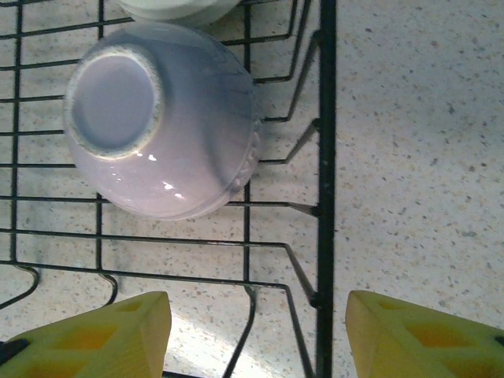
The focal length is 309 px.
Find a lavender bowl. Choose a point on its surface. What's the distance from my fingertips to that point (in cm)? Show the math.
Where the fingertips would meet: pixel (258, 306), depth: about 9.3 cm
Lavender bowl: pixel (157, 117), depth: about 13.2 cm
Forward = object depth - fingertip depth = 13.2 - 9.3 = 3.9 cm
Right of the fingertips: about -4.3 cm
Down from the fingertips: about -6.6 cm
Distance = sqrt(forward^2 + right^2 + down^2) = sqrt(3.9^2 + (-4.3)^2 + (-6.6)^2) = 8.8 cm
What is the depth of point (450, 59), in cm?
18.2
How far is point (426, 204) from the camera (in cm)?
18.5
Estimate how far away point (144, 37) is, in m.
0.14
